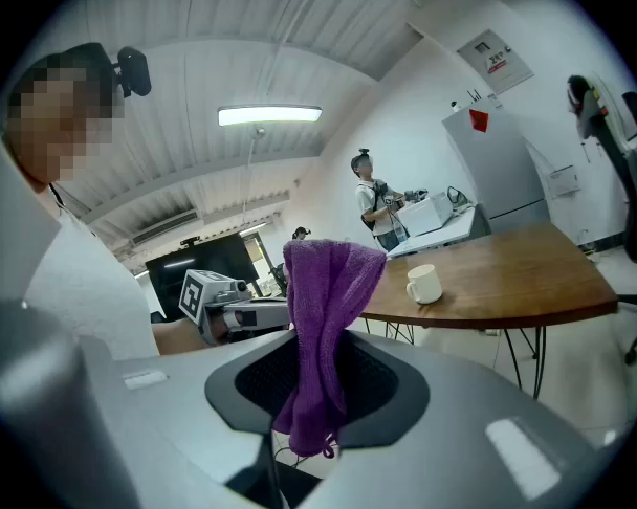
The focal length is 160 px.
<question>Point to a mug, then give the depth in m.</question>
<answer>(x=422, y=284), 0.4 m</answer>
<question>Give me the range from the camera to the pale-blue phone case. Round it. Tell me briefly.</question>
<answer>I can't see the pale-blue phone case here.</answer>
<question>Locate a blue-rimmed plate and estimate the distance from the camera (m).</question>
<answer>I can't see the blue-rimmed plate here.</answer>
